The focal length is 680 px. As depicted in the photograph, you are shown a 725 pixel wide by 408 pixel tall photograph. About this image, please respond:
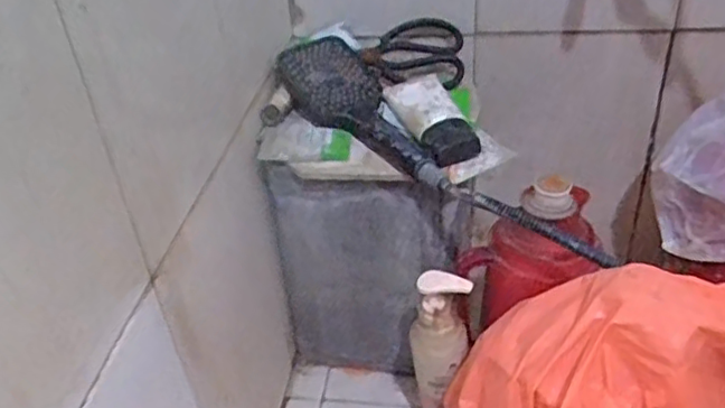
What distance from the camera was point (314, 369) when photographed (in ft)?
3.106

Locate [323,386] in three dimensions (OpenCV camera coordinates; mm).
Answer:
(-52, 246, 925)

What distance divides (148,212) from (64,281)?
4.70 inches

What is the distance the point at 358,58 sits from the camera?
2.744 feet

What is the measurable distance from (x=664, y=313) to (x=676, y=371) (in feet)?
0.141

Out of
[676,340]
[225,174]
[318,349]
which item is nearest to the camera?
[676,340]

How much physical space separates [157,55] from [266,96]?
0.241 metres

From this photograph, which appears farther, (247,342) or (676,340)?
(247,342)

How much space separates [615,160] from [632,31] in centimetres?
18.3

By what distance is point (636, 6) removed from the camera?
0.837 metres

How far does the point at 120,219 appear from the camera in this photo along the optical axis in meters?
0.497

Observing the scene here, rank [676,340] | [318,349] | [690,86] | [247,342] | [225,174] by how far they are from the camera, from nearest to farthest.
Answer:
[676,340] < [225,174] < [247,342] < [690,86] < [318,349]

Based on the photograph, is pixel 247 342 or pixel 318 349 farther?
pixel 318 349

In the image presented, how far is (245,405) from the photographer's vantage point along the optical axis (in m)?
0.774

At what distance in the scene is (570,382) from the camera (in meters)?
0.550

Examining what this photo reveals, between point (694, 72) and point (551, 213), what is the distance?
35.0 centimetres

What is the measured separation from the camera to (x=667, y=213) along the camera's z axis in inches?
33.15

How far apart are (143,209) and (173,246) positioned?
6.0 centimetres

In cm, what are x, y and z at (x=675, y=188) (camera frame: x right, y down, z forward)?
(36.9, -1.8, 80.8)

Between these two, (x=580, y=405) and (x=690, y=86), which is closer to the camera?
(x=580, y=405)

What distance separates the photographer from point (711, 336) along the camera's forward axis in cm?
51.5

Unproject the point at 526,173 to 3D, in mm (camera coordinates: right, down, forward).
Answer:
(236, -44, 987)

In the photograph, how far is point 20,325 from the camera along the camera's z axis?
0.391 meters
